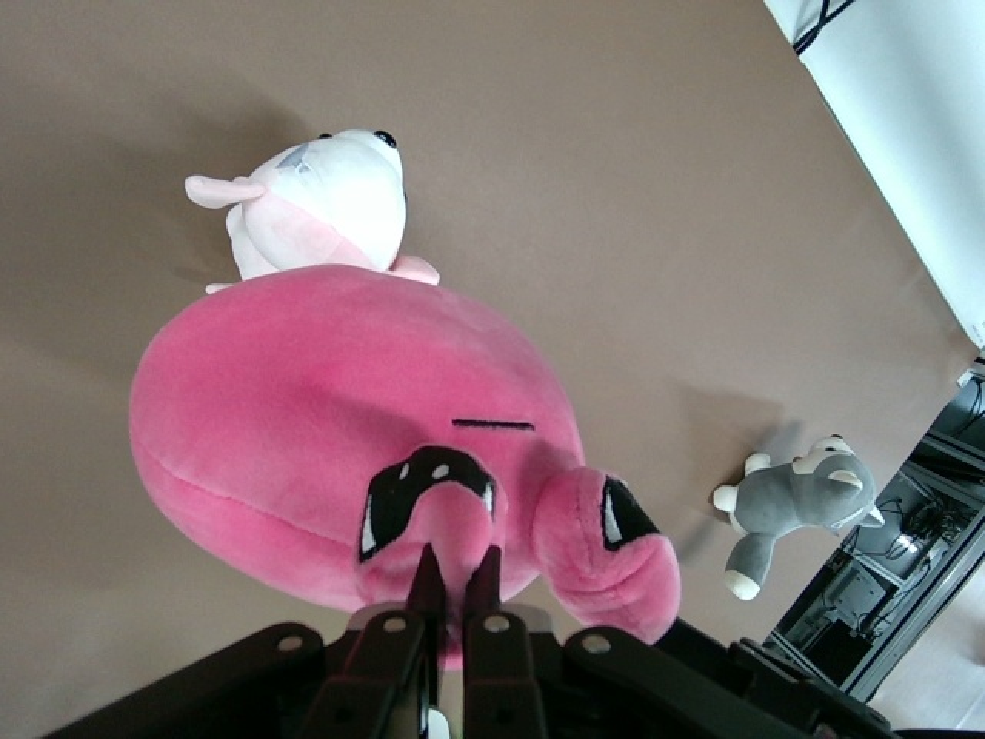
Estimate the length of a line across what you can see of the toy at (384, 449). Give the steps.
True size ≈ 19.7 cm
Opposite edges: (150, 342), (679, 585)
Apparent size = √((679 − 150)² + (585 − 342)²) = 582 px
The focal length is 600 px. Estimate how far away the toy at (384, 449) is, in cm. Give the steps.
Depth = focal length × true size ÷ apparent size = 600 × 19.7 ÷ 582 = 20.3 cm
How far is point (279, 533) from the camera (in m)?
0.187
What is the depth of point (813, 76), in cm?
67.9
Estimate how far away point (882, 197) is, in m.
0.812
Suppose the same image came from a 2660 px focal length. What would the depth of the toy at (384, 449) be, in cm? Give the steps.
Depth = focal length × true size ÷ apparent size = 2660 × 19.7 ÷ 582 = 90.0 cm
